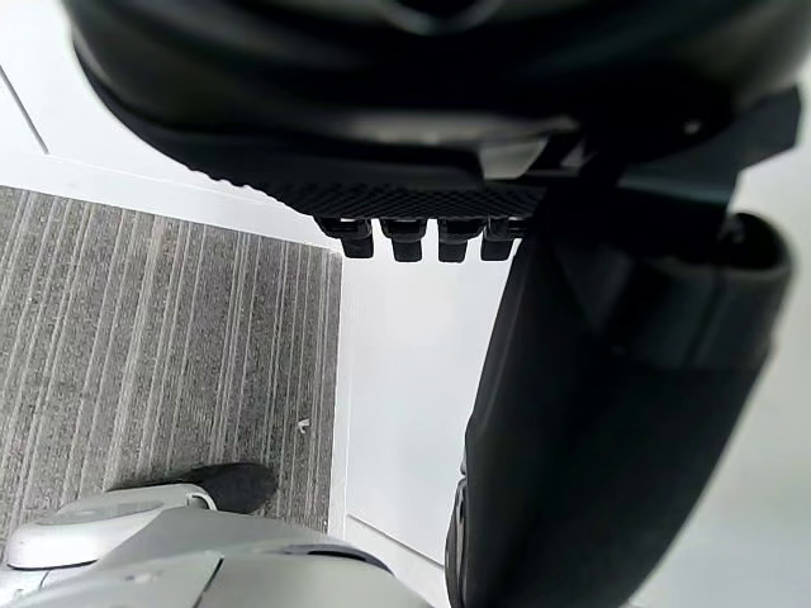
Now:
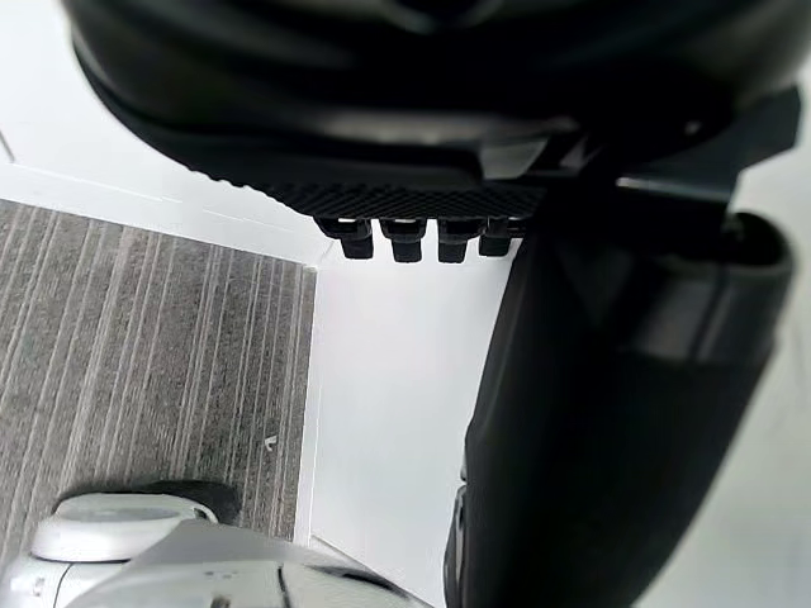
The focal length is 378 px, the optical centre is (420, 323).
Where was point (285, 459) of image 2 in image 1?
[318, 441]
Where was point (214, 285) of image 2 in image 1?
[244, 272]
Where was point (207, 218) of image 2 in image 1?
[234, 205]
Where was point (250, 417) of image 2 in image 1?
[283, 400]
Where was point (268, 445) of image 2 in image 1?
[301, 427]
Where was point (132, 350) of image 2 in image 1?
[169, 336]
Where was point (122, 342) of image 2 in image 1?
[159, 329]
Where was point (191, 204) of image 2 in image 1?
[220, 191]
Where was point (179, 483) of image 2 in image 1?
[217, 464]
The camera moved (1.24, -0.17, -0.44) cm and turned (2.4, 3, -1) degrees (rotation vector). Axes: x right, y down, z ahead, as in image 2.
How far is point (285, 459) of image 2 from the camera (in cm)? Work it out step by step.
Same point in image 1: (318, 441)
Lens distortion: small
Corrected for the turn = (318, 441) rotated by (-2.4, -3, 1) degrees = (293, 459)
Parallax in x = 293 - 285 = 8 px, too small to triangulate
Depth ≈ 59.4 cm
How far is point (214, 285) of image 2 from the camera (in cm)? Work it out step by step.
Same point in image 1: (244, 272)
Lens distortion: small
Corrected for the turn = (244, 272) rotated by (-2.4, -3, 1) degrees = (221, 284)
Parallax in x = 221 - 214 = 7 px, too small to triangulate
Depth ≈ 61.8 cm
